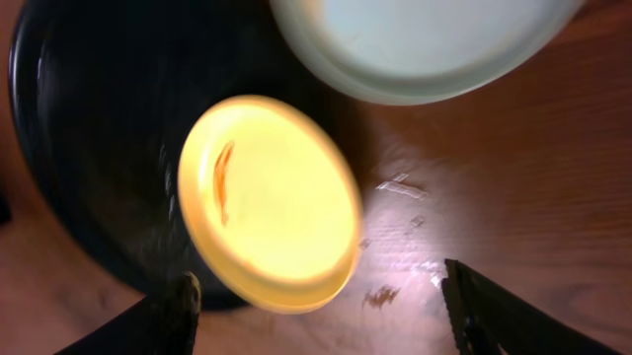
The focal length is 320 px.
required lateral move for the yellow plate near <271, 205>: left
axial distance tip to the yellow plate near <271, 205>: 19.0 cm
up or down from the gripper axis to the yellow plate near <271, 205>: down
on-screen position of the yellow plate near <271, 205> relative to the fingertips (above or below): above
